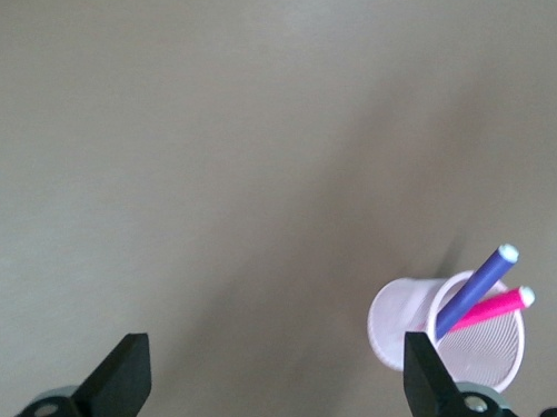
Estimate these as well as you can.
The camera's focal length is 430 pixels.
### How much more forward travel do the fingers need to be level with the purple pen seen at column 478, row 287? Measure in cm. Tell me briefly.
About 15.6 cm, forward only.

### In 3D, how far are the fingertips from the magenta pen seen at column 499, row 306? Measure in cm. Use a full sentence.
The fingertips are 23.7 cm from the magenta pen seen at column 499, row 306.

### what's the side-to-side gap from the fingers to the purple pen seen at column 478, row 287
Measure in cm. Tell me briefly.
Maybe 14.1 cm to the right.

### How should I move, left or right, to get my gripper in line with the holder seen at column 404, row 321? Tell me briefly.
right

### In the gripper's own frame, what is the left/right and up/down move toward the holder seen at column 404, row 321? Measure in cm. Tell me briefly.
You'd move 9.5 cm to the right and 7.8 cm down.

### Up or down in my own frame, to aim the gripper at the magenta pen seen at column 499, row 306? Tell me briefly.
The gripper should go down.

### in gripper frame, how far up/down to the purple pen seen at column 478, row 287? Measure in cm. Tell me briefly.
Shift 3.3 cm down.

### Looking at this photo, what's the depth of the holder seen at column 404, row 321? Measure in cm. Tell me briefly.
Roughly 37.0 cm.

